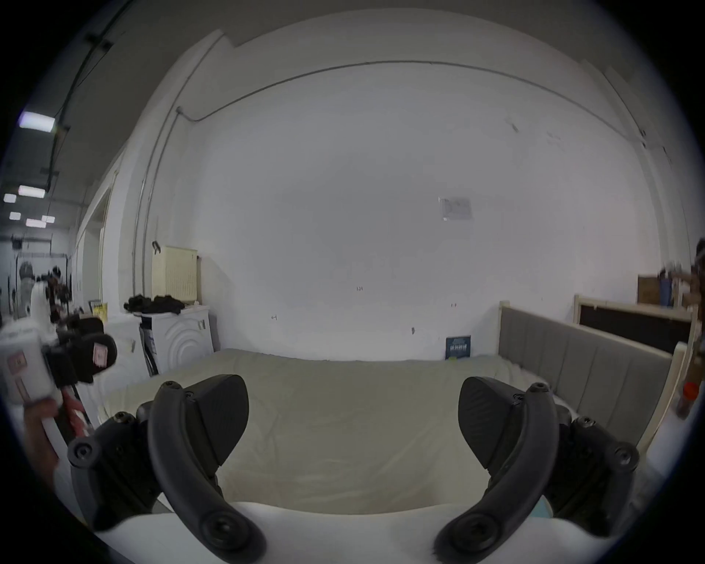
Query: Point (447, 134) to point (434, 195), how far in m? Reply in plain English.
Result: Roughly 0.56 m.
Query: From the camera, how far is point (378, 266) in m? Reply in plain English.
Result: It's 1.33 m away.
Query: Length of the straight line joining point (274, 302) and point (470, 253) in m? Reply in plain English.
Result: Approximately 1.41 m.
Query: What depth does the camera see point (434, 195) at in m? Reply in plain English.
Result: It's roughly 1.25 m from the lens.
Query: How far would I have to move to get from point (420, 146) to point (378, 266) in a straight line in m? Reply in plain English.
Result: Around 0.94 m.
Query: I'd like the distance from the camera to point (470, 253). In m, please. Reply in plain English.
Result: 1.22 m from the camera.
